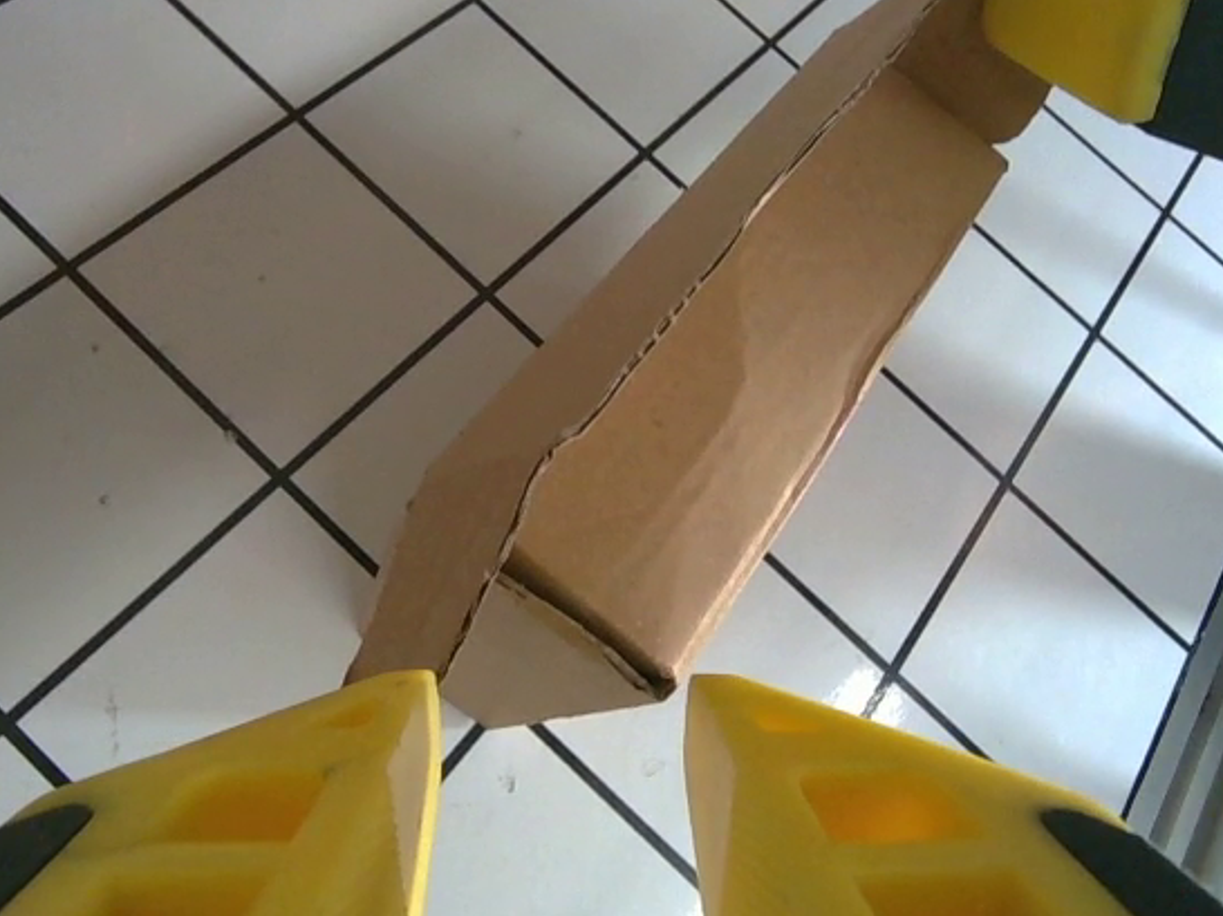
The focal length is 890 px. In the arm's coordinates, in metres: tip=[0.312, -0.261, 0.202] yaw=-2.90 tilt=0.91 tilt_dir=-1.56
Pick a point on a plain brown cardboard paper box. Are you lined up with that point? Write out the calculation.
Plain brown cardboard paper box: pixel (581, 538)
Spot straight below the gripper: (382, 757)
Error right in the image ≈ 0.014 m
Error up in the image ≈ 0.029 m
Image right, in the arm's axes = (cos(yaw), sin(yaw)) = (cos(-2.90), sin(-2.90)) = (-0.971, -0.239)
Image up, in the arm's axes = (-sin(yaw), cos(yaw)) = (0.239, -0.971)
Move = error right × image right + error up × image up = 0.014 × (-0.971, -0.239) + 0.029 × (0.239, -0.971) = (-0.007, -0.032) m
New position = tip + move = (0.312, -0.261) + (-0.007, -0.032) = (0.305, -0.293) m
Distance to move = √((-0.007)² + (-0.032)²) = 0.033 m
Lined up (within 0.02 m)? 0.033 ≥ 0.02, so no
